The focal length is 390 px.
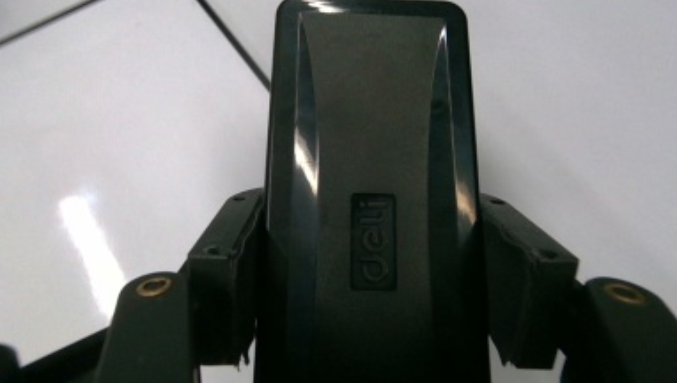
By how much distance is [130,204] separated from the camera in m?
0.151

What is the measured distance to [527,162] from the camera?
0.167 meters

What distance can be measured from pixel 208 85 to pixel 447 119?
0.126 metres

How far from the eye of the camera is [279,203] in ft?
0.249

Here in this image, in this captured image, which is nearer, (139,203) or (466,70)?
(466,70)

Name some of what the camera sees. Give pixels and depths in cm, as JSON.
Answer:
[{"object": "black eraser", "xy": [369, 195], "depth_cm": 7.6}]

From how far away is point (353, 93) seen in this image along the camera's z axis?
8.2 centimetres

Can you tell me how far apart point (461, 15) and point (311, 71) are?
0.121 feet

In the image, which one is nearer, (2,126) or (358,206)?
(358,206)

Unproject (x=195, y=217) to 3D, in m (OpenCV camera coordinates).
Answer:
(-0.056, 0.010, 0.150)

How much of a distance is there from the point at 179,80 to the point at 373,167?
132 mm

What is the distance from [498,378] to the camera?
0.411 ft

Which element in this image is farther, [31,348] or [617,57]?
[617,57]

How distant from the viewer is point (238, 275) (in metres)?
0.063

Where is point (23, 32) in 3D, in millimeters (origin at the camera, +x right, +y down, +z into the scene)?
(-155, -78, 181)

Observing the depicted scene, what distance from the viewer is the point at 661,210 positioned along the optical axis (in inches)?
6.36

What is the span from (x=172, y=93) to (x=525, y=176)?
0.158 metres

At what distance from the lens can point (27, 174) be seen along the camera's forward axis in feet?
0.505
